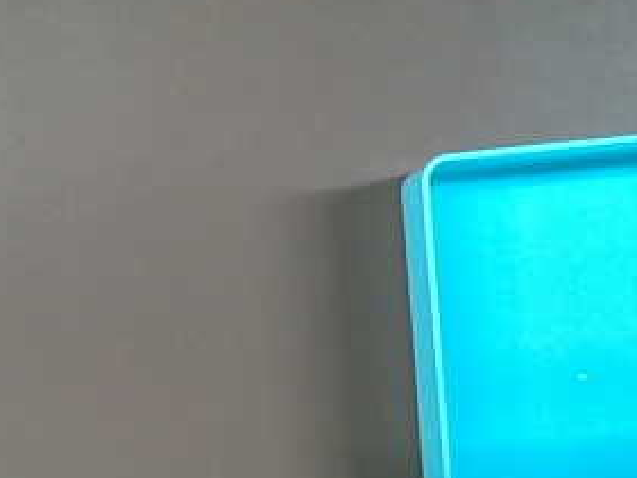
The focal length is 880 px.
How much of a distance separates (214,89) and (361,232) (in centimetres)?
13.5

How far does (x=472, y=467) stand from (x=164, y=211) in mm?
272

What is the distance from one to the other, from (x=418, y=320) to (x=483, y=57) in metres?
0.177

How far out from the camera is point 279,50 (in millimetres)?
576

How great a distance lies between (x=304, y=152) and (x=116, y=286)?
15.2 cm

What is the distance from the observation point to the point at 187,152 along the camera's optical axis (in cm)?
57.3

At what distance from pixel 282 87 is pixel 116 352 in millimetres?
207

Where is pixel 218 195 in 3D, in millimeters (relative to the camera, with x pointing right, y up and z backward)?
(-67, 28, -577)

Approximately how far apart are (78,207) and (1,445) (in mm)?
171

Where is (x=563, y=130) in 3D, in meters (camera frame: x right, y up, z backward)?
(0.158, 0.071, -0.601)

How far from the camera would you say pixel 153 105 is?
568 millimetres

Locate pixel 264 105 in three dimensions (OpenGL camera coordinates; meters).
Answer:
(-0.037, 0.087, -0.577)

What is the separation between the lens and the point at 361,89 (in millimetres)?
584

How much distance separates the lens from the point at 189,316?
58.0 centimetres

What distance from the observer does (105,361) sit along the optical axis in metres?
0.575

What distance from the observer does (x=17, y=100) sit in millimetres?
558

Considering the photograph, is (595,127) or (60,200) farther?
(595,127)

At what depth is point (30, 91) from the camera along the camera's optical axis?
0.558m

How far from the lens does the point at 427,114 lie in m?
0.590
